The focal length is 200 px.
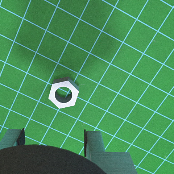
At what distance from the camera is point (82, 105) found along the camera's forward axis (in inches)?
10.19

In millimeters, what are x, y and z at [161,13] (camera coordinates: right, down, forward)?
(81, -80, 228)

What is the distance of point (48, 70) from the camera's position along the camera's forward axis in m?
0.240

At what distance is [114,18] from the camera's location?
22.6cm

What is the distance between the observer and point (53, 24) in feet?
0.730

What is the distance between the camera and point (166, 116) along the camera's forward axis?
27.2cm

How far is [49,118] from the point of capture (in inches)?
10.33

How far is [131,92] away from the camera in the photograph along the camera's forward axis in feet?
0.845

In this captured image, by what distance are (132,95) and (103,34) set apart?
0.085 m

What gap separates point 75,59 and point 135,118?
0.365 feet

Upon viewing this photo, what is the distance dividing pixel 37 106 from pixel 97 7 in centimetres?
13.9

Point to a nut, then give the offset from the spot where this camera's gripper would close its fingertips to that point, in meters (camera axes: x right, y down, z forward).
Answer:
(61, 100), offset (-0.009, -0.018, 0.105)

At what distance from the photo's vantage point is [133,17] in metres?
0.227

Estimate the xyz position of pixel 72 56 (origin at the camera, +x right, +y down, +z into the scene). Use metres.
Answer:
(-0.017, -0.036, 0.237)

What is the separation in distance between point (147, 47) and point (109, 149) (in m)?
0.146
